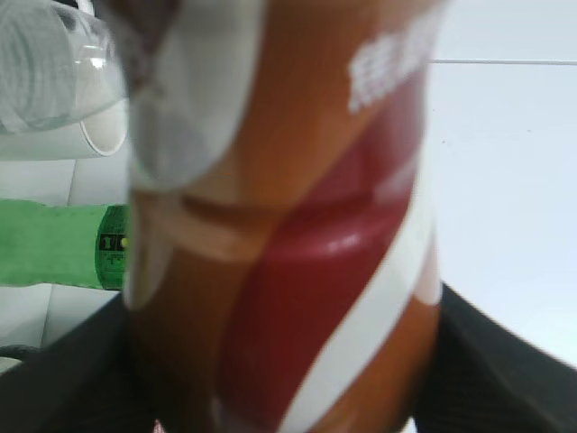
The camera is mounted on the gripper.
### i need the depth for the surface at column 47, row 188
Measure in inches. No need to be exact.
15

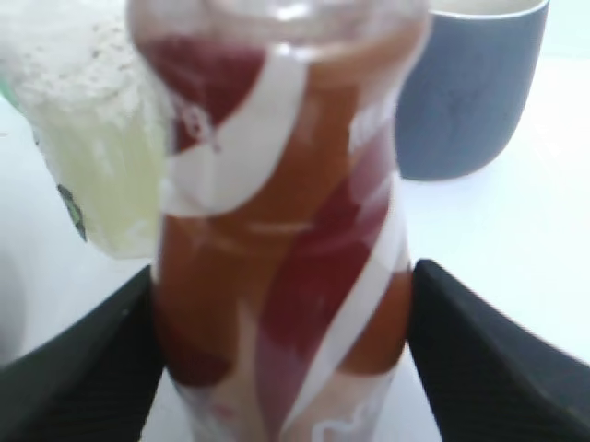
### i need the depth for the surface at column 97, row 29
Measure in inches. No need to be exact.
5

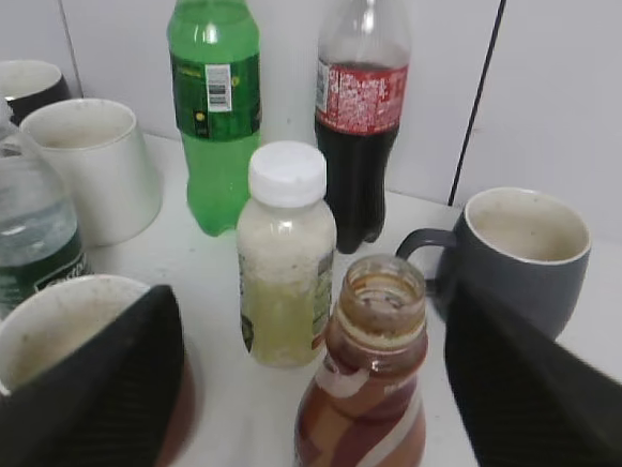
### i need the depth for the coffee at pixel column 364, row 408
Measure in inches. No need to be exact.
8

